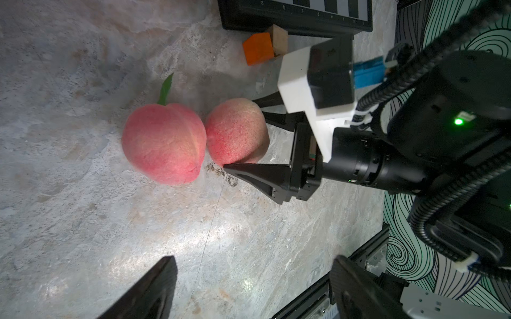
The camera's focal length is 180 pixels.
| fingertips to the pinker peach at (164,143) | 5 inches. |
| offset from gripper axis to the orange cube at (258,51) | Right: 0 inches, up: 4 inches. |
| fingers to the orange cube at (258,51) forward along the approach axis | 9 inches. |
